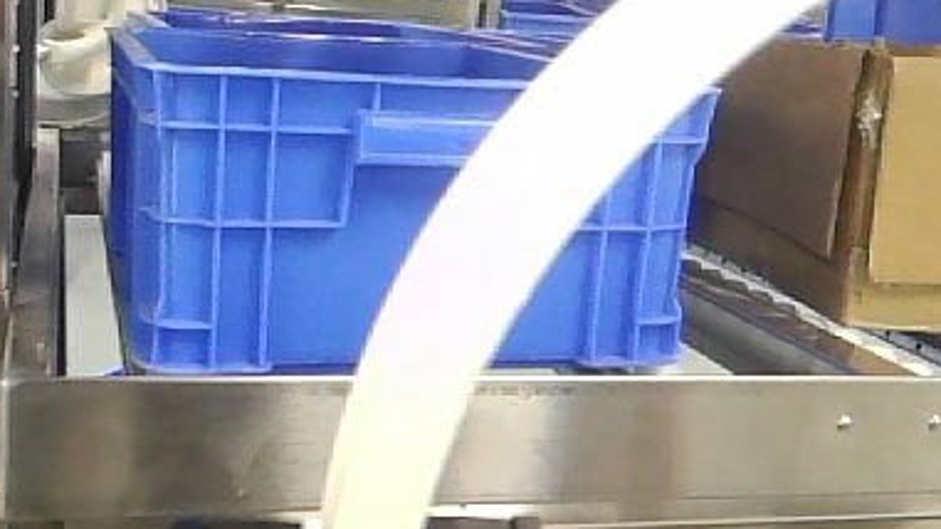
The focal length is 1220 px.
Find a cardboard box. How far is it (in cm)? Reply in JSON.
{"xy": [929, 189], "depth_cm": 80.0}
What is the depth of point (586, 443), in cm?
64.4
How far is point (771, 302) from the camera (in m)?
0.941
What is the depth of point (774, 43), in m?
1.002
